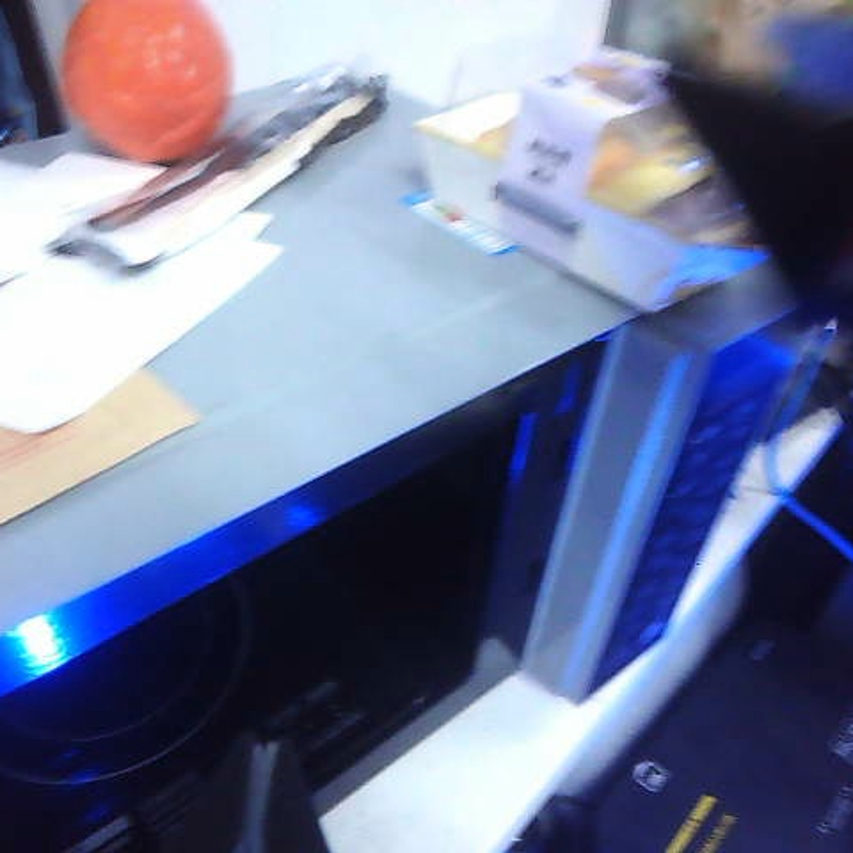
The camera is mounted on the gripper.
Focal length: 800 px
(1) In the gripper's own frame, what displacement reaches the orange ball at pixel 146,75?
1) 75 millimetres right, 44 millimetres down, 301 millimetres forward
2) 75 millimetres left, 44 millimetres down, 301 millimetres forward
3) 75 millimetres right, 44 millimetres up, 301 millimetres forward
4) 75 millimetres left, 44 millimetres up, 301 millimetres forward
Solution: 4) 75 millimetres left, 44 millimetres up, 301 millimetres forward
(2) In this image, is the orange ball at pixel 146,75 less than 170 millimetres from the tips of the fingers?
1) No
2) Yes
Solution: 1) No
